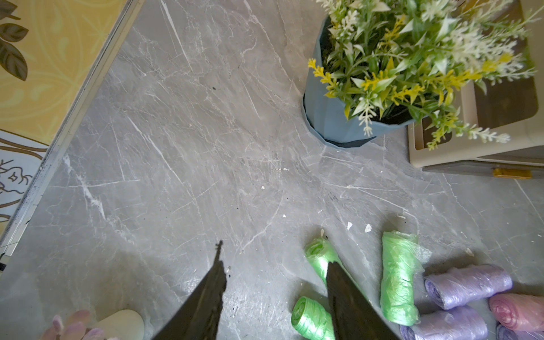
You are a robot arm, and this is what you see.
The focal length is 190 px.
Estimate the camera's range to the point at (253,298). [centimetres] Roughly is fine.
around 26 cm
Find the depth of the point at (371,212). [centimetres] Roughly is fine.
around 29 cm
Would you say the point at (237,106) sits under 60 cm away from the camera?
yep
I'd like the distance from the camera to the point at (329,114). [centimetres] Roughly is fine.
around 20 cm
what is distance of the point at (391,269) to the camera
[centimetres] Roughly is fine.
around 26 cm
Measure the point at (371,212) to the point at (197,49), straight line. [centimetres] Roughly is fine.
around 36 cm
